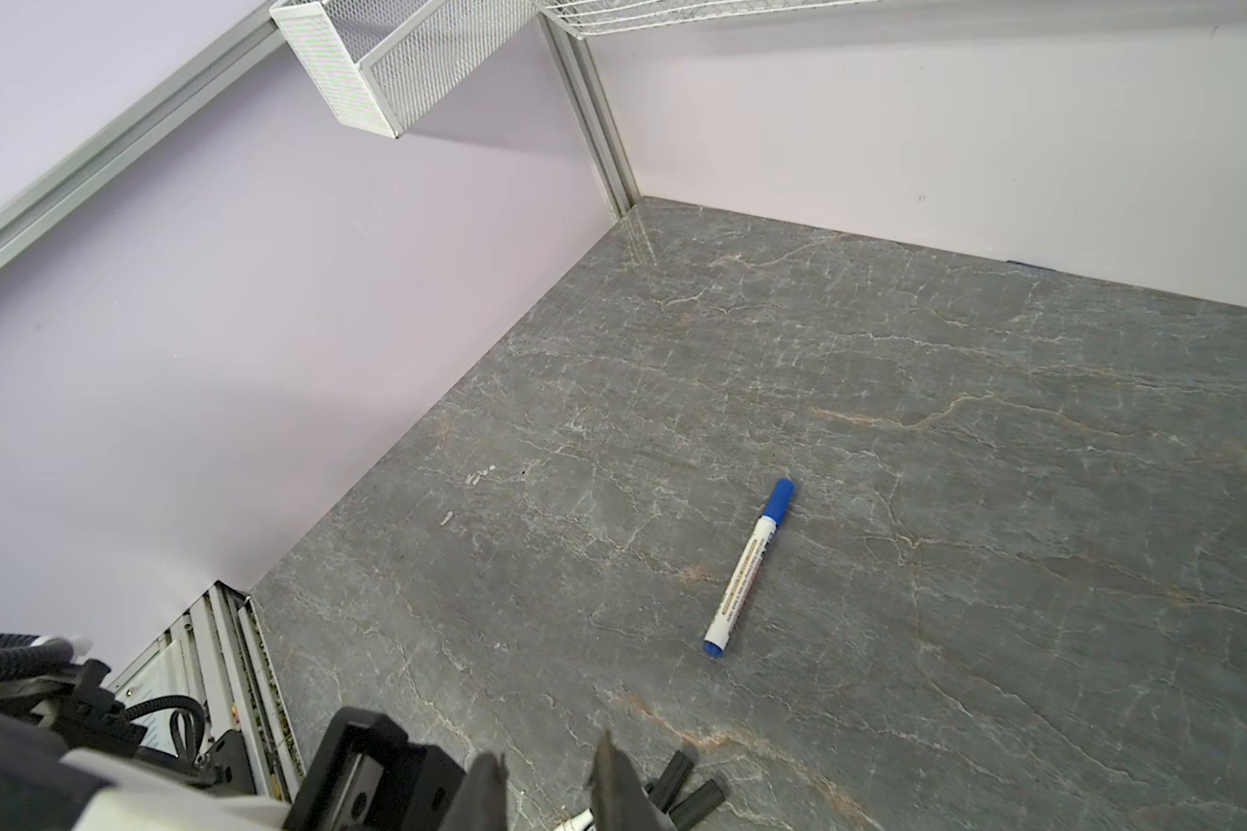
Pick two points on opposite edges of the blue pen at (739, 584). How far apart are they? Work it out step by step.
Real span ≈ 14.0 cm
Edge pixels: (708, 655), (787, 479)
Span in pixels = √((787 - 708)² + (655 - 479)²) = 193 px
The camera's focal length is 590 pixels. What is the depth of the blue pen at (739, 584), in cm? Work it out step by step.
Depth = focal length × real span / span in pixels = 590 × 14.0 / 193 = 42.8 cm
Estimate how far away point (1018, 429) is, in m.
0.408
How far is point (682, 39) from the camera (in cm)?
60.1
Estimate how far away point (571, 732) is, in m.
0.427
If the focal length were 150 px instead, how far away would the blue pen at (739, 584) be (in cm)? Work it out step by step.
Depth = focal length × real span / span in pixels = 150 × 14.0 / 193 = 10.9 cm
